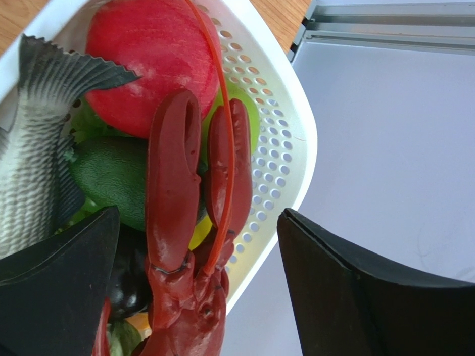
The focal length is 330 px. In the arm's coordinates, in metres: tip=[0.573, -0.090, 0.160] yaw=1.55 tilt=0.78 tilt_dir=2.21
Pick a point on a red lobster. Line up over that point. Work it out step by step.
Red lobster: pixel (171, 189)
Where the gripper would land: (192, 208)
Gap right in the image ≈ -0.009 m
Gap up in the image ≈ 0.011 m
Image right, in the arm's axes = (cos(yaw), sin(yaw)) = (cos(1.55), sin(1.55)) = (0.021, 1.000)
Image up, in the arm's axes = (-sin(yaw), cos(yaw)) = (-1.000, 0.021)
Move = gap right × image right + gap up × image up = -0.009 × (0.021, 1.000) + 0.011 × (-1.000, 0.021) = (-0.011, -0.009) m
New position = tip + move = (0.573, -0.090) + (-0.011, -0.009) = (0.562, -0.099) m
Distance to move = √((-0.011)² + (-0.009)²) = 0.014 m
Lined up before the move (within 0.02 m)? 0.014 < 0.02, so yes
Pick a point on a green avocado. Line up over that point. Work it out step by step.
Green avocado: pixel (106, 170)
Where the gripper would land: (192, 208)
Gap right in the image ≈ -0.021 m
Gap up in the image ≈ 0.008 m
Image right, in the arm's axes = (cos(yaw), sin(yaw)) = (cos(1.55), sin(1.55)) = (0.021, 1.000)
Image up, in the arm's axes = (-sin(yaw), cos(yaw)) = (-1.000, 0.021)
Move = gap right × image right + gap up × image up = -0.021 × (0.021, 1.000) + 0.008 × (-1.000, 0.021) = (-0.008, -0.021) m
New position = tip + move = (0.573, -0.090) + (-0.008, -0.021) = (0.565, -0.111) m
Distance to move = √((-0.008)² + (-0.021)²) = 0.022 m
Lined up before the move (within 0.02 m)? 0.022 ≥ 0.02, so no
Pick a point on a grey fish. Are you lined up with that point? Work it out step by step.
Grey fish: pixel (15, 182)
Where the gripper would land: (192, 208)
Gap right in the image ≈ -0.062 m
Gap up in the image ≈ 0.011 m
Image right, in the arm's axes = (cos(yaw), sin(yaw)) = (cos(1.55), sin(1.55)) = (0.021, 1.000)
Image up, in the arm's axes = (-sin(yaw), cos(yaw)) = (-1.000, 0.021)
Move = gap right × image right + gap up × image up = -0.062 × (0.021, 1.000) + 0.011 × (-1.000, 0.021) = (-0.012, -0.062) m
New position = tip + move = (0.573, -0.090) + (-0.012, -0.062) = (0.561, -0.152) m
Distance to move = √((-0.012)² + (-0.062)²) = 0.063 m
Lined up (within 0.02 m)? 0.063 ≥ 0.02, so no
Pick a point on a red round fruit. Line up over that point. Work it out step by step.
Red round fruit: pixel (144, 53)
Where the gripper would land: (192, 208)
Gap right in the image ≈ -0.002 m
Gap up in the image ≈ 0.066 m
Image right, in the arm's axes = (cos(yaw), sin(yaw)) = (cos(1.55), sin(1.55)) = (0.021, 1.000)
Image up, in the arm's axes = (-sin(yaw), cos(yaw)) = (-1.000, 0.021)
Move = gap right × image right + gap up × image up = -0.002 × (0.021, 1.000) + 0.066 × (-1.000, 0.021) = (-0.066, -0.001) m
New position = tip + move = (0.573, -0.090) + (-0.066, -0.001) = (0.507, -0.091) m
Distance to move = √((-0.066)² + (-0.001)²) = 0.066 m
Lined up before the move (within 0.02 m)? 0.066 ≥ 0.02, so no
